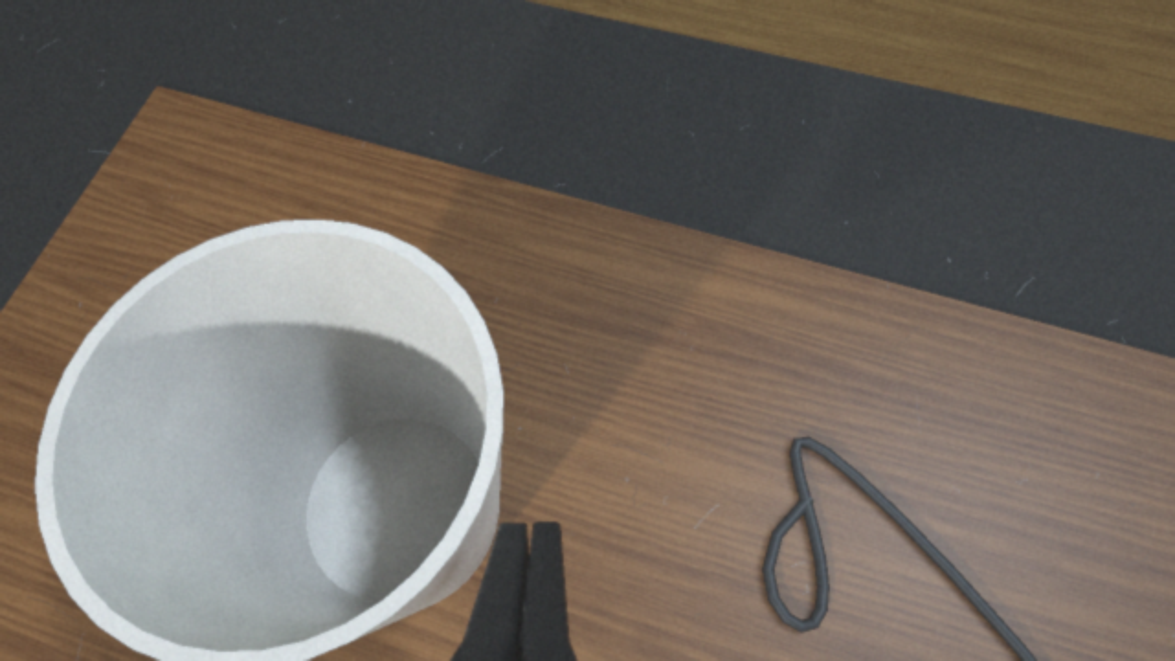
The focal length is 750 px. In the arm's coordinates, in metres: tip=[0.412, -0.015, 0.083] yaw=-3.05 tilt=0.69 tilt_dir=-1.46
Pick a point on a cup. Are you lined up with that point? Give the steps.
Cup: at (274, 447)
Where the gripper would land if lowered vertically: (560, 600)
Gap right in the image: about -0.078 m
Gap up in the image: about 0.040 m
Image right, in the arm's axes = (cos(yaw), sin(yaw)) = (cos(-3.05), sin(-3.05)) = (-0.996, -0.091)
Image up, in the arm's axes = (-sin(yaw), cos(yaw)) = (0.091, -0.996)
Move = gap right * image right + gap up * image up = -0.078 * (-0.996, -0.091) + 0.040 * (0.091, -0.996) = (0.081, -0.033) m
New position = tip + move = (0.412, -0.015) + (0.081, -0.033) = (0.493, -0.048) m
Distance to move = sqrt(0.081^2 + (-0.033)^2) = 0.087 m
Lined up (within 0.02 m)? 0.087 >= 0.02, so no
